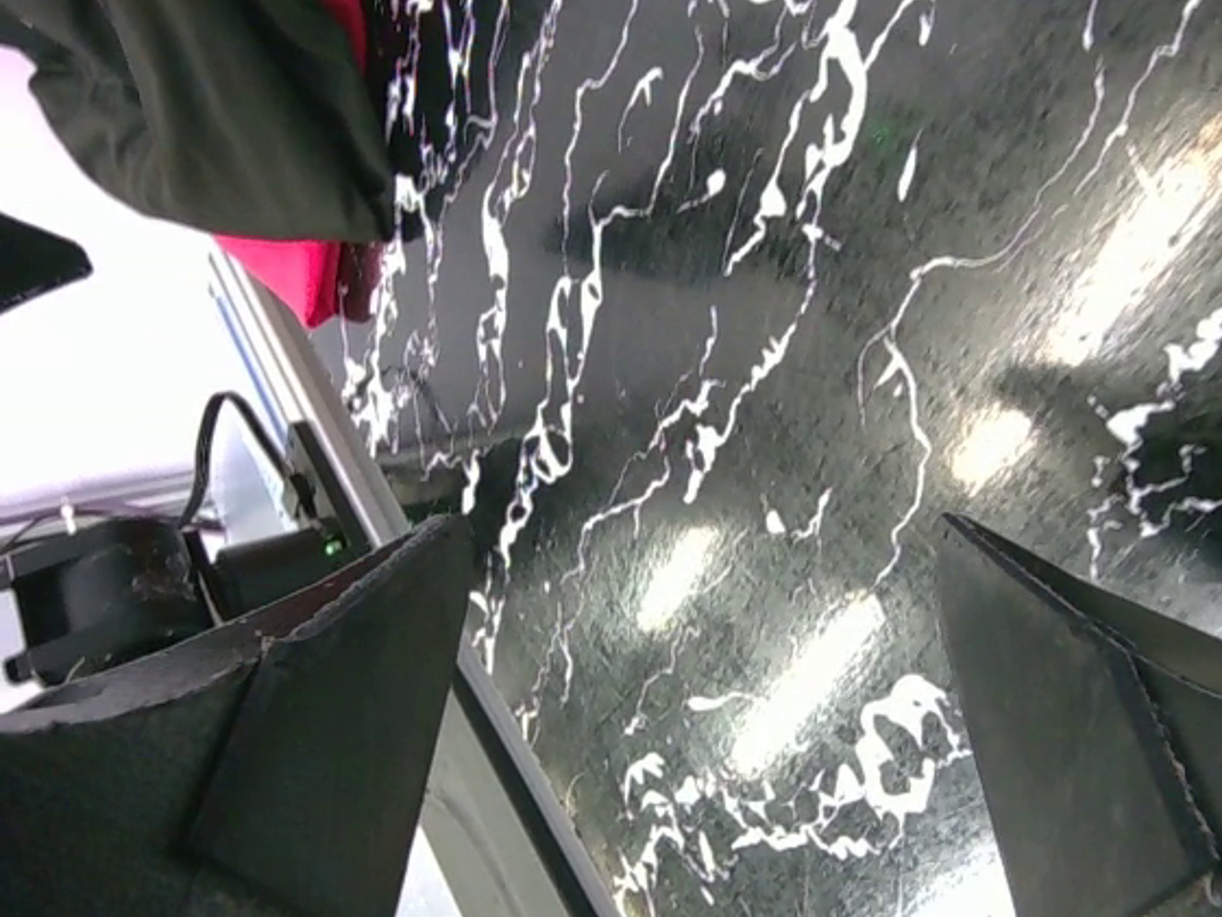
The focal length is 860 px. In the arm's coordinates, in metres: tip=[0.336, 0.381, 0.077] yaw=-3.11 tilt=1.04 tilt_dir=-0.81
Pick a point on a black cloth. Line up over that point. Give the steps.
Black cloth: at (197, 81)
Where the gripper would land: (911, 472)
Offset right in the image: about -0.304 m
Offset up in the image: about 0.124 m
Image right, in the arm's axes = (cos(yaw), sin(yaw)) = (cos(-3.11), sin(-3.11)) = (-1.000, -0.032)
Image up, in the arm's axes = (-sin(yaw), cos(yaw)) = (0.032, -1.000)
Move = offset right * image right + offset up * image up = -0.304 * (-1.000, -0.032) + 0.124 * (0.032, -1.000) = (0.308, -0.114) m
New position = tip + move = (0.336, 0.381) + (0.308, -0.114) = (0.644, 0.267) m
Length of the move = sqrt(0.308^2 + (-0.114)^2) = 0.328 m
Lined up before moving (within 0.02 m)? 0.328 >= 0.02, so no
